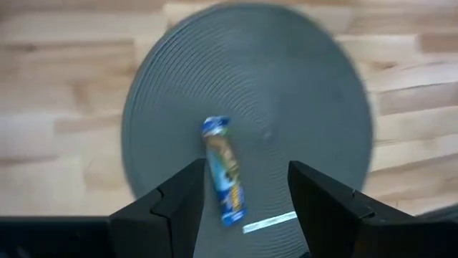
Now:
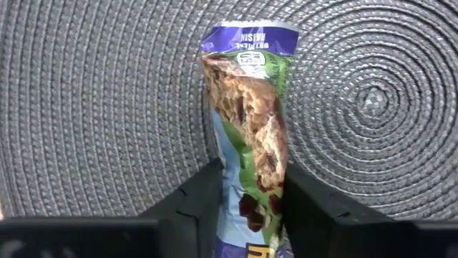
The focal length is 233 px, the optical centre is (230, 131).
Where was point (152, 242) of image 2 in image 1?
on the gripper
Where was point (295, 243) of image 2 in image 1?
on the gripper
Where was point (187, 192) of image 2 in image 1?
on the gripper
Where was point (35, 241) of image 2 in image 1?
on the gripper
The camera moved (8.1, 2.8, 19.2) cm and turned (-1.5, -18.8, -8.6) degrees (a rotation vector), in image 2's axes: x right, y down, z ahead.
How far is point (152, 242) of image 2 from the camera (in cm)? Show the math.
Match in image 1: it moves with the camera, so can't triangulate
Estimated depth ≈ 3.4 cm
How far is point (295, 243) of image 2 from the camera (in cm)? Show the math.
Match in image 1: it moves with the camera, so can't triangulate
Estimated depth ≈ 8.1 cm
